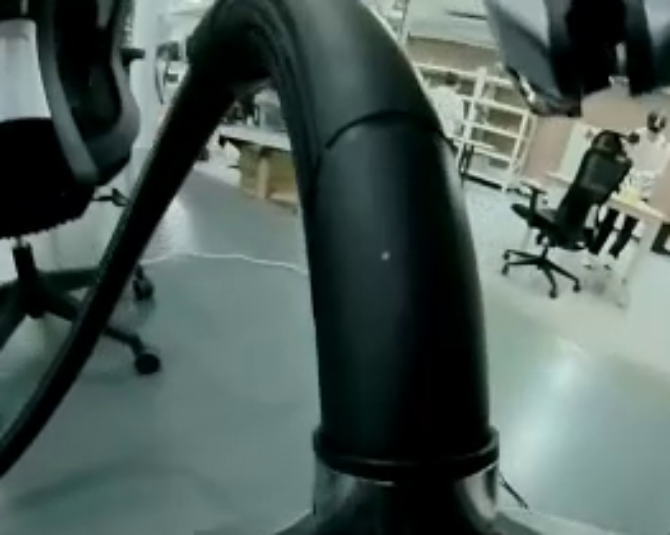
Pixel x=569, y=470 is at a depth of 76cm.
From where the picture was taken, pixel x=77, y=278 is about 98cm away.
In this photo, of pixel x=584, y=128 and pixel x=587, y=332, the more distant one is pixel x=584, y=128.
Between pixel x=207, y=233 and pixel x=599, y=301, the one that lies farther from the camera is pixel x=599, y=301.
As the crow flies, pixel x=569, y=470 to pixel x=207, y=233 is 164cm.
